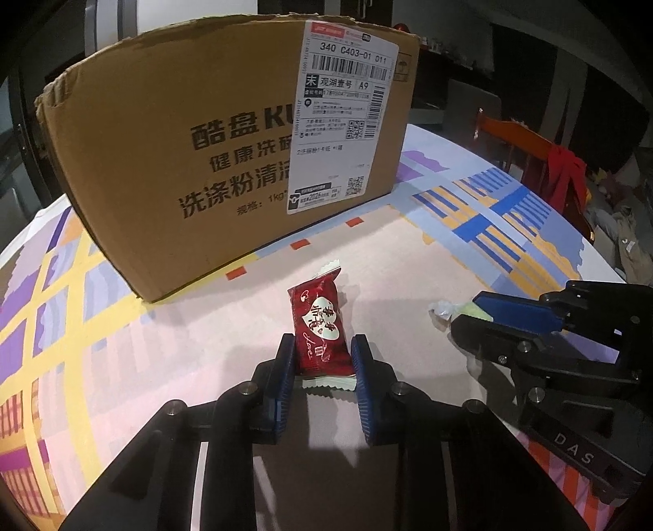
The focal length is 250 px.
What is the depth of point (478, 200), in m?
0.237
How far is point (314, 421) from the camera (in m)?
0.105
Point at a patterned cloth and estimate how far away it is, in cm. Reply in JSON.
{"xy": [493, 246], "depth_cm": 18.8}
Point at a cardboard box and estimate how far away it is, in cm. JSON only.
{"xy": [139, 122], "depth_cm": 7.0}
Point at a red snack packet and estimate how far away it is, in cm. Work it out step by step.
Position in the image: (323, 354)
Edge pixels: (294, 327), (341, 321)
Span in pixels = sqrt((341 - 294)**2 + (327 - 321)**2) = 47 px
Real span ~ 2.2 cm
Distance = focal length * real span / span in pixels = 250 * 2.2 / 47 = 11.7 cm
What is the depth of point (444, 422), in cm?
6.4
